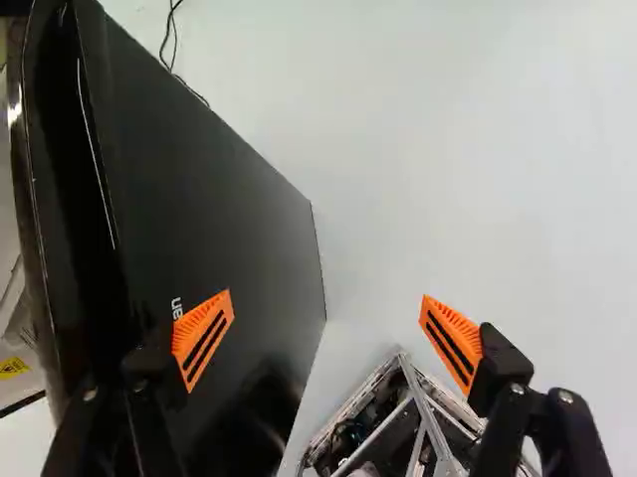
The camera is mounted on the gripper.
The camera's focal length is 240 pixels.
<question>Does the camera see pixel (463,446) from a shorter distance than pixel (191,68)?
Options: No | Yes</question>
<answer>Yes</answer>
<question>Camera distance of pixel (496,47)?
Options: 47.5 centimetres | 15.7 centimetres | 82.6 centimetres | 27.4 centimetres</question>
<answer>82.6 centimetres</answer>
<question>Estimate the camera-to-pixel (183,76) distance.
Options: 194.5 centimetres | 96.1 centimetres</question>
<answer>96.1 centimetres</answer>
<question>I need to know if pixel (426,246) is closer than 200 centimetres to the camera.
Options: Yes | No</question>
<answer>Yes</answer>
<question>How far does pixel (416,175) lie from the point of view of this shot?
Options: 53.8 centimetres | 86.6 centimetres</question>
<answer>86.6 centimetres</answer>
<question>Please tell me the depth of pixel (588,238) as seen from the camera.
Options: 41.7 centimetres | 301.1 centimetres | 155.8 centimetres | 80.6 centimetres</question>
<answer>80.6 centimetres</answer>
